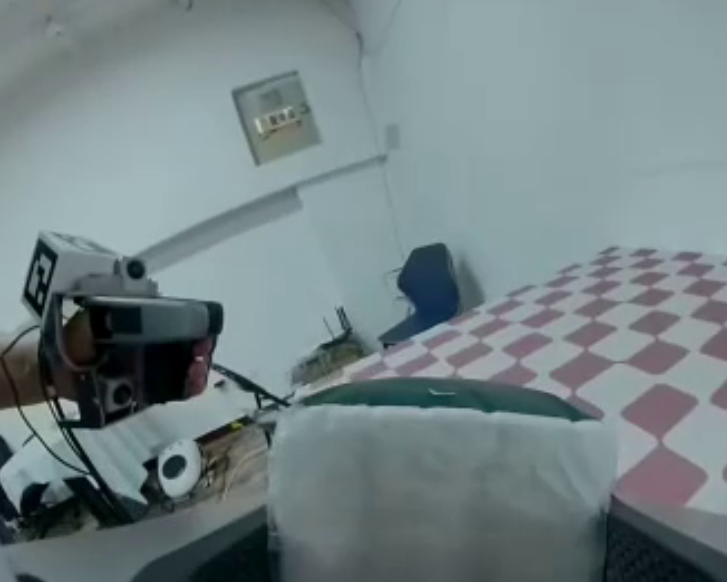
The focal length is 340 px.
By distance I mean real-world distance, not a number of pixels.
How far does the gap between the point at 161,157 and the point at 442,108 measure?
5.870ft

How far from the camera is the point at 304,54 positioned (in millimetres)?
2148

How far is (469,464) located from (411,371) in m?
0.586

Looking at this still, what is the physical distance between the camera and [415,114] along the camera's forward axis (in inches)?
69.61

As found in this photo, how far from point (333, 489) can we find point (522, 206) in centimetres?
135.3

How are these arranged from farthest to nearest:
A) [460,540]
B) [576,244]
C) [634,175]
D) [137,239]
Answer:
[137,239], [576,244], [634,175], [460,540]

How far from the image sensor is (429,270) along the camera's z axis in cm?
195.2

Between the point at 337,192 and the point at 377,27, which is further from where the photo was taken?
the point at 337,192

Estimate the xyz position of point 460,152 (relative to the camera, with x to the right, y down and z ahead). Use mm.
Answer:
(431, -660, 1500)

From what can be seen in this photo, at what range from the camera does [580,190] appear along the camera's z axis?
900mm

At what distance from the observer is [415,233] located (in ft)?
7.612

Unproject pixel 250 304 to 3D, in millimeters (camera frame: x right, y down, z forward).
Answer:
(-784, 84, 2379)

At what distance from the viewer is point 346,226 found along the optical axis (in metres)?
2.386

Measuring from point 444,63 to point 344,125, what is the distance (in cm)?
105.5

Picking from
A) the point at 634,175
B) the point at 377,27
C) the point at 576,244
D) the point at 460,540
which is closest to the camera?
the point at 460,540

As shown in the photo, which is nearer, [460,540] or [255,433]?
[460,540]

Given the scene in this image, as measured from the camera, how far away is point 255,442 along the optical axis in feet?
7.481

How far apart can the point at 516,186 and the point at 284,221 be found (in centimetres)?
160.3

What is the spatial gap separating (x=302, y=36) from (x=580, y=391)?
267.3cm

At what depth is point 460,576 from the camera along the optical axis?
2.18 inches

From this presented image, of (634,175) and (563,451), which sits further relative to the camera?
(634,175)

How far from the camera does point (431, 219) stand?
6.842 ft

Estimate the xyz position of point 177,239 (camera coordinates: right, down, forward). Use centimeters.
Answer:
(-125.5, -35.5, 224.4)
